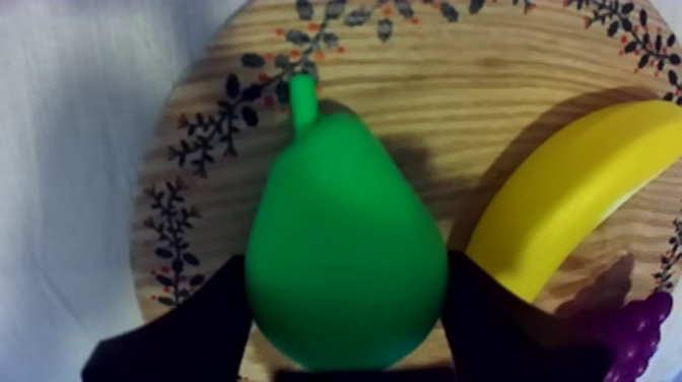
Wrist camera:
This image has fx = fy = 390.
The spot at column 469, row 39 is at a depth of 0.128 metres.
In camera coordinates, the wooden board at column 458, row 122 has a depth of 0.144 metres.
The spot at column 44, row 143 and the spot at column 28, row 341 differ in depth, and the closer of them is the spot at column 44, row 143.
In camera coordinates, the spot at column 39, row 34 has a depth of 0.115 metres.
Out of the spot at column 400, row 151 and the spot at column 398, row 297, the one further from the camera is the spot at column 400, row 151.
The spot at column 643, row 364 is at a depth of 0.163 metres.
